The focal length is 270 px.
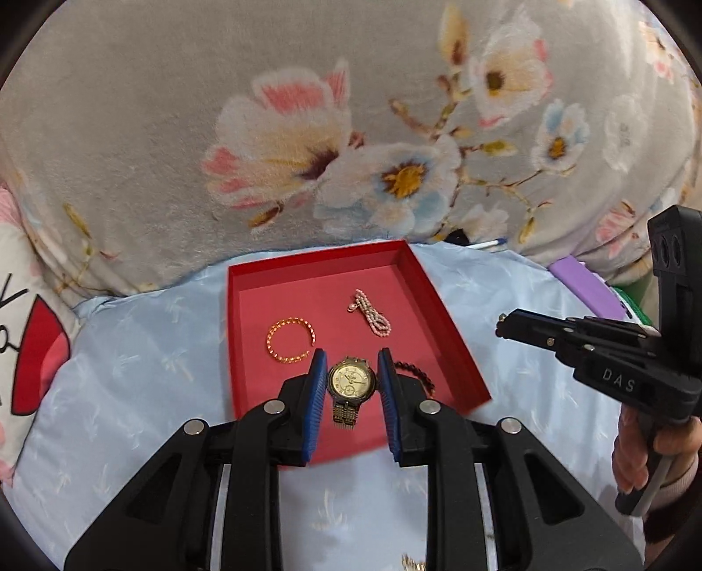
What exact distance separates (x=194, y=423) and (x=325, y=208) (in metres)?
0.34

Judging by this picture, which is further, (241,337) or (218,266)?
(218,266)

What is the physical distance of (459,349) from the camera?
0.905ft

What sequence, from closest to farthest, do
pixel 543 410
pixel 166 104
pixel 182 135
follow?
pixel 166 104 < pixel 182 135 < pixel 543 410

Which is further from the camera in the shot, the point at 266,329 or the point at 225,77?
the point at 266,329

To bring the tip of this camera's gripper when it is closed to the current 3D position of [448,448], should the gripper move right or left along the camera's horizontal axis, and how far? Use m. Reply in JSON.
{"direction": "right", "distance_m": 0.024}

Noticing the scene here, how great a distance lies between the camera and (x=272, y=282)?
1.163ft

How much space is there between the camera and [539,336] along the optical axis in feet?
0.45

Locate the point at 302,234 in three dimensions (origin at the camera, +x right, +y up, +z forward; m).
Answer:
(-0.073, 0.075, 0.393)

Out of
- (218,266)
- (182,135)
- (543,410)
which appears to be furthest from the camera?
(218,266)

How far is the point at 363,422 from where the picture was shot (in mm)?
255

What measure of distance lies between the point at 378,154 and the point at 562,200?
1.401 ft

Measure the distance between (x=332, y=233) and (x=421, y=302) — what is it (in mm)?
170

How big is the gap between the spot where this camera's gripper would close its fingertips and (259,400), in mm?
182

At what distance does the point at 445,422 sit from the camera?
0.06 metres

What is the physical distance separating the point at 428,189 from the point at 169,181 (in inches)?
14.14

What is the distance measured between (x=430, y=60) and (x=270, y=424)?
34.2 centimetres

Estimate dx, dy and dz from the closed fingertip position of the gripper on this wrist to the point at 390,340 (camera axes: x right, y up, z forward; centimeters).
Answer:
(4.8, -3.3, 18.9)

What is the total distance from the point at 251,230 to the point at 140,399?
27.0cm

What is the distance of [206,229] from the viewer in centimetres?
32.8

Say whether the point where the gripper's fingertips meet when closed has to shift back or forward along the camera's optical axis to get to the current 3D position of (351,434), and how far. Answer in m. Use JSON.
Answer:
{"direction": "forward", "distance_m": 0.114}

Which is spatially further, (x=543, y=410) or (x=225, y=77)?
(x=543, y=410)

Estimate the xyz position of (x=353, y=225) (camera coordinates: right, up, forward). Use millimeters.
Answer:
(3, 90, 404)

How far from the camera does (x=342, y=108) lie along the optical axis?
0.25 metres

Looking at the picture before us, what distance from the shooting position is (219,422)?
234mm

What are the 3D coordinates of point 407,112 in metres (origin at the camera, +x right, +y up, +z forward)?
(0.067, 0.204, 0.268)

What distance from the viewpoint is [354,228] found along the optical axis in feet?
1.34
